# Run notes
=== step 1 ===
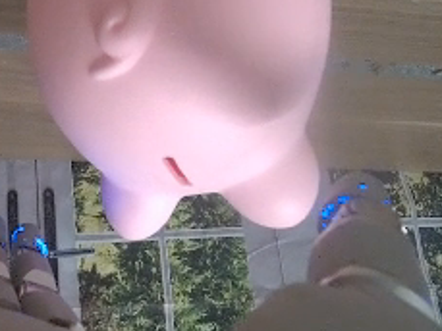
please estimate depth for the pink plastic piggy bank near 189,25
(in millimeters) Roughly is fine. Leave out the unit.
136
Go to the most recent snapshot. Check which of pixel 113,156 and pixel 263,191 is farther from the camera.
pixel 263,191
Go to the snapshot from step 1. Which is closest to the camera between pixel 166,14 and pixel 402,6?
pixel 166,14
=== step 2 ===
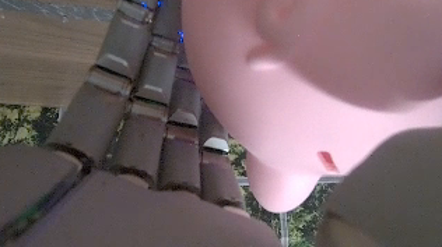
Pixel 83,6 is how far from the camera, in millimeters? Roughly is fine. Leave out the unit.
172
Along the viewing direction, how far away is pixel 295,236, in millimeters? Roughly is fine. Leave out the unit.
499
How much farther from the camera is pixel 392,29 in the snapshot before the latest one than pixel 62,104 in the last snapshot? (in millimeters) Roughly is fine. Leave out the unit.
52
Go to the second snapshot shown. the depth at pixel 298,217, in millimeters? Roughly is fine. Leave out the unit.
506
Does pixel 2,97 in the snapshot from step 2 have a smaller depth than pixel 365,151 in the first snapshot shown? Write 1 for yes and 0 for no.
1
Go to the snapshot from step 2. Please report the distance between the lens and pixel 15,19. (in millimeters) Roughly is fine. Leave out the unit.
184
